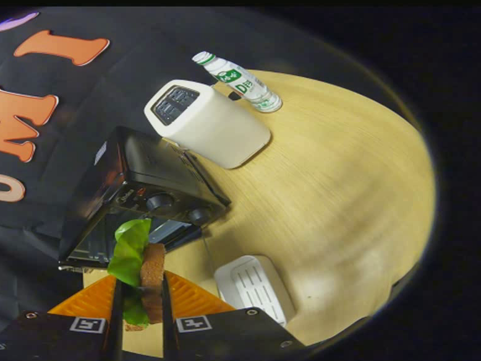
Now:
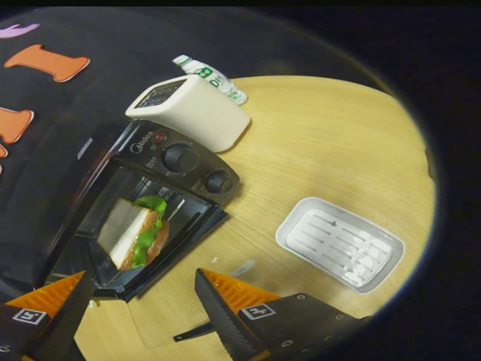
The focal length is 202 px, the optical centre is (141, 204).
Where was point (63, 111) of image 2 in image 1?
[89, 92]
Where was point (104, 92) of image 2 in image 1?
[129, 73]
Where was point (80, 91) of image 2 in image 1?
[104, 73]
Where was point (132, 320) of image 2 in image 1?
hidden
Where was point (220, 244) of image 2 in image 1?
[192, 256]
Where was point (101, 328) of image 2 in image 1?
hidden
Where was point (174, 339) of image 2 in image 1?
hidden
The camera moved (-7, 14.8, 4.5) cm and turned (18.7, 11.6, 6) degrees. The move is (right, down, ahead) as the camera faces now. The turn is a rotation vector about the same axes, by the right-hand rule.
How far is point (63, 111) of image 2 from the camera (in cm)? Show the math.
Same point in image 1: (89, 92)
Lens distortion: too large to triangulate
Depth ≈ 56.7 cm
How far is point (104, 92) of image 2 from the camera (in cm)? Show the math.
Same point in image 1: (129, 73)
Lens distortion: too large to triangulate
Depth ≈ 57.0 cm
